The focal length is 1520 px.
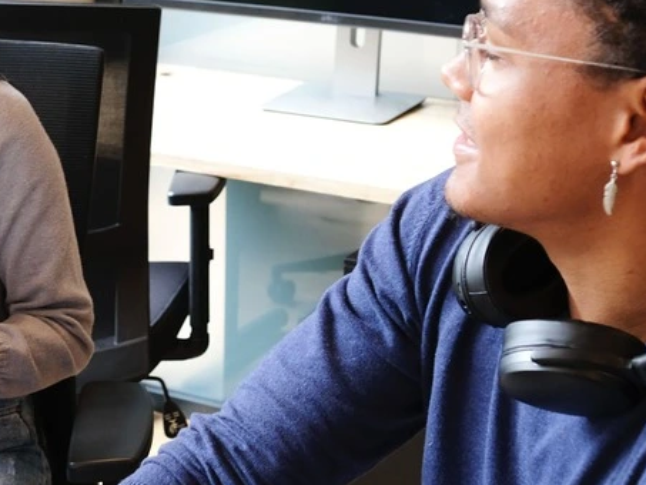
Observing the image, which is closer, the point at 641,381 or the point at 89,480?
the point at 641,381

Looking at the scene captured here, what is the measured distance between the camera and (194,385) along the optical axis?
3328mm

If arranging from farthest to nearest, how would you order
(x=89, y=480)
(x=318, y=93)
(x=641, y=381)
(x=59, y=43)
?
(x=318, y=93)
(x=59, y=43)
(x=89, y=480)
(x=641, y=381)

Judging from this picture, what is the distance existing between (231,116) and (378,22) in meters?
0.33

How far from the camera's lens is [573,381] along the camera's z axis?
1119 mm

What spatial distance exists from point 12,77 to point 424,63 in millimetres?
1211

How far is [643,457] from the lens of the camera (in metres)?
1.12

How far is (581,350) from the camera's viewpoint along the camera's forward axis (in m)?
1.13

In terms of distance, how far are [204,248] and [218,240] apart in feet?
2.72

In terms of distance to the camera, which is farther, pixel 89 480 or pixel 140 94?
pixel 140 94

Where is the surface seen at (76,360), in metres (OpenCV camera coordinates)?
(-0.30, 0.14, 1.84)

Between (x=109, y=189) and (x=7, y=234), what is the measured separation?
0.39 m

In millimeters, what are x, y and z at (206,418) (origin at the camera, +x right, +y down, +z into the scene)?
(-107, 161, 1393)

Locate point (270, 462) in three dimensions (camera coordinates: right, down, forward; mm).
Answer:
(-48, 196, 1369)

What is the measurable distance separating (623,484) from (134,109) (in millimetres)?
1240

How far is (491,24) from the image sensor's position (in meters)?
1.31

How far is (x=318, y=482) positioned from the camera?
4.62 feet

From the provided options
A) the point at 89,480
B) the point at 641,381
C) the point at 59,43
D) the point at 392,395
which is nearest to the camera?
the point at 641,381

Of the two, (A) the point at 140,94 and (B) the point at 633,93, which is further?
(A) the point at 140,94

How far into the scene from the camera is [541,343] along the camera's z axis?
1.16 metres

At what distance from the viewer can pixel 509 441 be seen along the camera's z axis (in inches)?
51.6

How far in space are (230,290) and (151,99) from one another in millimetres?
1055

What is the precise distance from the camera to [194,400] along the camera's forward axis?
3.31m
